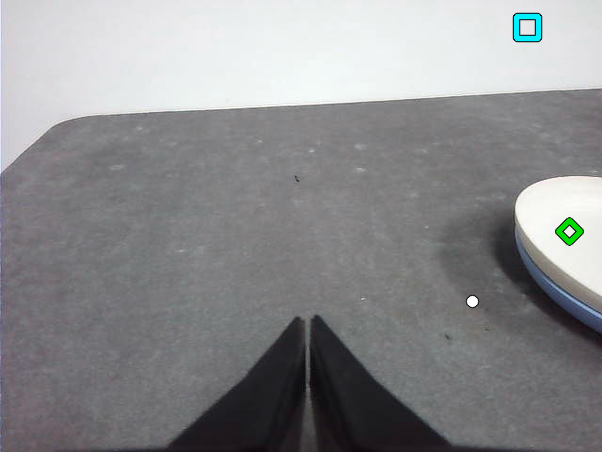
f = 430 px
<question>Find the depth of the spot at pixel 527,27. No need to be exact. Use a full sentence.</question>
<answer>The camera sees the spot at pixel 527,27 at a depth of 701 mm.</answer>
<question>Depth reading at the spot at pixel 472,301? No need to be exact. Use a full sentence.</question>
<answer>Seen from the camera, the spot at pixel 472,301 lies at a depth of 306 mm.</answer>
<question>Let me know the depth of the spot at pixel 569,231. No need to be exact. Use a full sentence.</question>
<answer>The camera's distance to the spot at pixel 569,231 comes out to 353 mm.</answer>
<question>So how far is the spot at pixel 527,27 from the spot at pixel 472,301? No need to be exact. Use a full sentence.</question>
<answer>Taking depth into account, the spot at pixel 527,27 and the spot at pixel 472,301 are 598 mm apart.</answer>
